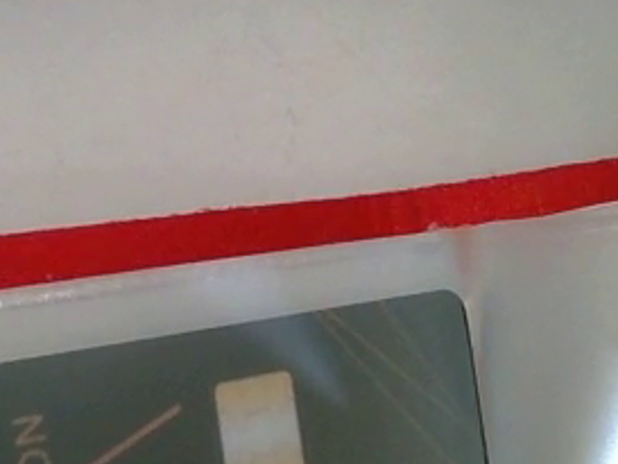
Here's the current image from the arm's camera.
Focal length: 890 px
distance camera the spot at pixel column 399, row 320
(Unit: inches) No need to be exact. approximately 4 inches
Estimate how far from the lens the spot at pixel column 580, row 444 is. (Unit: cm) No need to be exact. approximately 11 centimetres
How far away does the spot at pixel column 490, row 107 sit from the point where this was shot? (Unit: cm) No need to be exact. approximately 12 centimetres
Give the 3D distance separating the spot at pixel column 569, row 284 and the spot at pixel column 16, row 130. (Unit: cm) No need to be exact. approximately 7 centimetres
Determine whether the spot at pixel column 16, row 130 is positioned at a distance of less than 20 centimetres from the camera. yes
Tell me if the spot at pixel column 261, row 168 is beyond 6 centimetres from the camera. yes
